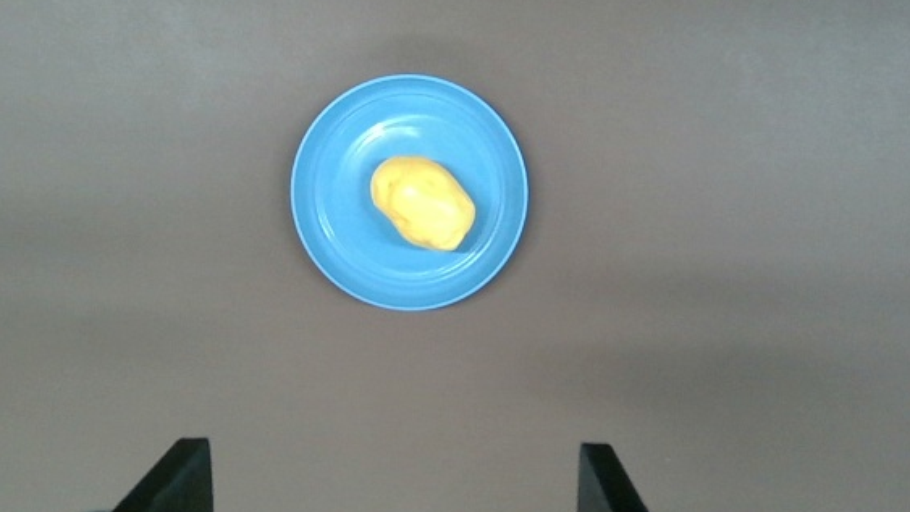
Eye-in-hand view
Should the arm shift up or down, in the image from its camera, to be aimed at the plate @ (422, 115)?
up
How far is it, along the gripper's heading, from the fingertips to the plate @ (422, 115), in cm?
38 centimetres
